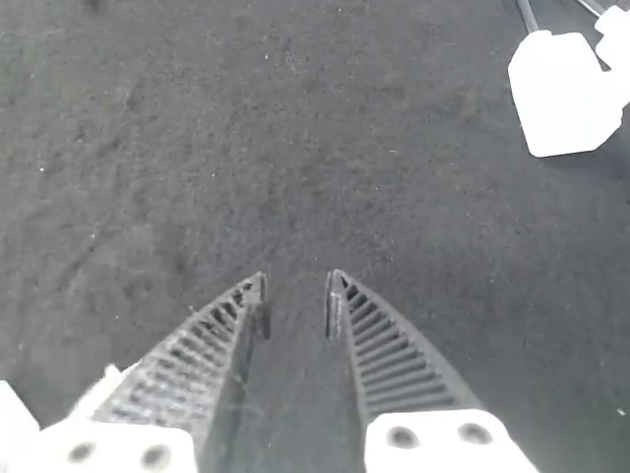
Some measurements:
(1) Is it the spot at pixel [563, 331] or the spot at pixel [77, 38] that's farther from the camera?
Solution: the spot at pixel [77, 38]
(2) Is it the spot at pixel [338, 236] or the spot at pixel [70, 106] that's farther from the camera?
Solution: the spot at pixel [70, 106]
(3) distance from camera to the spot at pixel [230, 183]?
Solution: roughly 20.1 centimetres
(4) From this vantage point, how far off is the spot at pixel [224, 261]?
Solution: roughly 18.9 centimetres
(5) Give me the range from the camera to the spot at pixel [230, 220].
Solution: roughly 19.5 centimetres
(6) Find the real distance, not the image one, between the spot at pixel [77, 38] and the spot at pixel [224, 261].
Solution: roughly 15.3 centimetres
